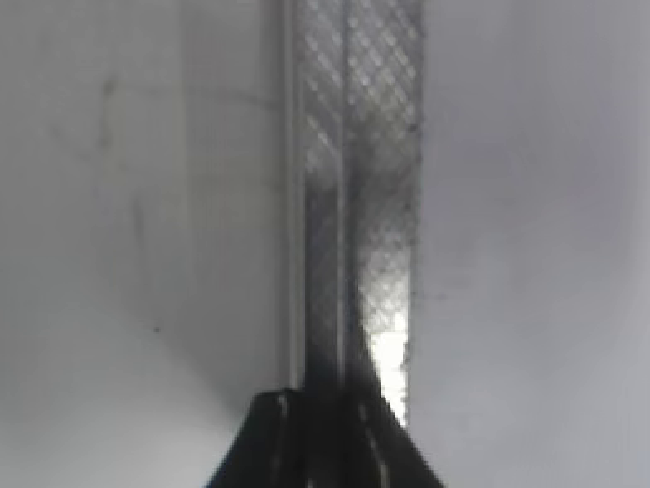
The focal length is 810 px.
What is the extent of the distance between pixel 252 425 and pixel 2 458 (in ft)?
0.130

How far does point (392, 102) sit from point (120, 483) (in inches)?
2.76

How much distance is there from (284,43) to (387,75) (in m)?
0.014

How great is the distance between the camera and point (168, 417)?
4.81 inches

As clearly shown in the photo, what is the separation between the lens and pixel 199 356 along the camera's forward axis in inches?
4.71

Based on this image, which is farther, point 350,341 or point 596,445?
point 596,445

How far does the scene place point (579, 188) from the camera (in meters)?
0.117

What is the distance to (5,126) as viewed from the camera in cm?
10.5

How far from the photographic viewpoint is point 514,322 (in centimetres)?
12.1

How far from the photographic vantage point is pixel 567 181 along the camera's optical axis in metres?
0.116

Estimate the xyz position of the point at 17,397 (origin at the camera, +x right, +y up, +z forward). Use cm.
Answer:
(-4.4, -2.2, 11.6)

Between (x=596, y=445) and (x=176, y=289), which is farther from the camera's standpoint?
(x=596, y=445)

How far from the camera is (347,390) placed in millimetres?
117

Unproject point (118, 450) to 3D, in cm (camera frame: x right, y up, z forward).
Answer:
(-3.1, -3.1, 12.2)

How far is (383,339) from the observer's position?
11.8cm

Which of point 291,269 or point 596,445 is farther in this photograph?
point 596,445

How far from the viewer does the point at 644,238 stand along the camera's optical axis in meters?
0.121

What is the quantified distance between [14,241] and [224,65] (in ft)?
0.123

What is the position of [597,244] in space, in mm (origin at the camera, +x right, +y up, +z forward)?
(39, 0, 120)

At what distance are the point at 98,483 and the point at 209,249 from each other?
0.137 feet
